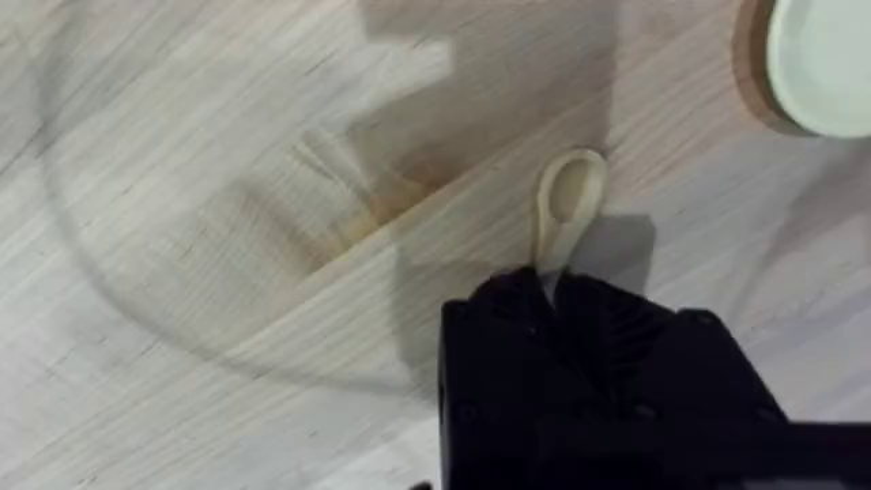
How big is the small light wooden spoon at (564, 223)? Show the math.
True size ≈ 5.2 cm
Edges: (555, 271), (579, 147)
Apparent size = √((579 − 555)² + (271 − 147)²) = 126 px
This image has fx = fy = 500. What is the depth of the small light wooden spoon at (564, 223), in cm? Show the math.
Depth = focal length × true size ÷ apparent size = 500 × 5.2 ÷ 126 = 20.6 cm
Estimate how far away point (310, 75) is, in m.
0.172
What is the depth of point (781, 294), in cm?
22.2
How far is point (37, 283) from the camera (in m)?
0.195
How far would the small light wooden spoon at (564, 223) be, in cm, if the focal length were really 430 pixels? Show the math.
Depth = focal length × true size ÷ apparent size = 430 × 5.2 ÷ 126 = 17.7 cm
